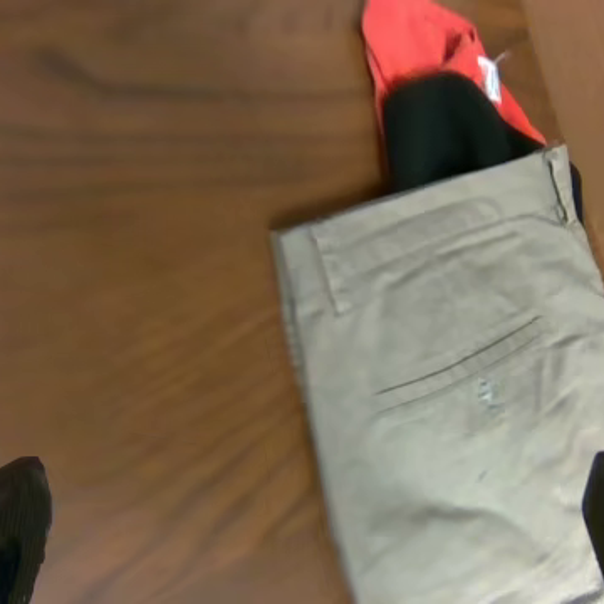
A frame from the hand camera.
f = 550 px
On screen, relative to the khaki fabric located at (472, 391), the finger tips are lower.
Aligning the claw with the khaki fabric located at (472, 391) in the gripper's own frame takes 9.6cm right and 11.7cm down.
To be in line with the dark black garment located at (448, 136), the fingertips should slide 8.6cm right.
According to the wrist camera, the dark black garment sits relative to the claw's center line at 2.1cm up.
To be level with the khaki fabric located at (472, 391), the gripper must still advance 20.6cm.
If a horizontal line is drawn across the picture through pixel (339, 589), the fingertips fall above it.
